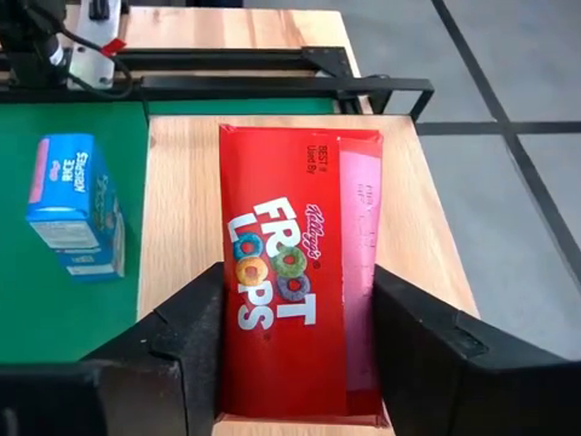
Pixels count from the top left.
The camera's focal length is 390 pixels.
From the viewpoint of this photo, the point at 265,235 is 88 millimetres away.
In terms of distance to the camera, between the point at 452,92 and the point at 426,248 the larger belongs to the point at 452,92.
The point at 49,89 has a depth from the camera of 431 millimetres.
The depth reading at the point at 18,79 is 416 millimetres.
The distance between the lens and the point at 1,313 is 329 millimetres.
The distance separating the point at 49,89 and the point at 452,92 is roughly 1781 millimetres.
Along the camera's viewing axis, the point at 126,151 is 426 millimetres out.
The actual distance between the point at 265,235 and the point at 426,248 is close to 191 millimetres.
